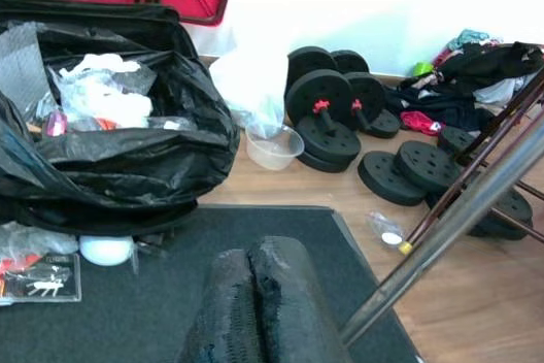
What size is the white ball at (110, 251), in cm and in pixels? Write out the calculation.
Physical size ≈ 8.8 cm
Opposite edges: (80, 251), (133, 251)
Size in the image = 133 − 80 = 53 px
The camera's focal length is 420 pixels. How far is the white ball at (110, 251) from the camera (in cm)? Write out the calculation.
Depth = focal length × physical size / size in the image = 420 × 8.8 / 53 = 69.7 cm
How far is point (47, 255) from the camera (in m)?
0.689
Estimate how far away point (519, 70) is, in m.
1.374
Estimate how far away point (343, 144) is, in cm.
110.6
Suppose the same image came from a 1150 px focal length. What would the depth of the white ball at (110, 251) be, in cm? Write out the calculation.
Depth = focal length × physical size / size in the image = 1150 × 8.8 / 53 = 190.9 cm
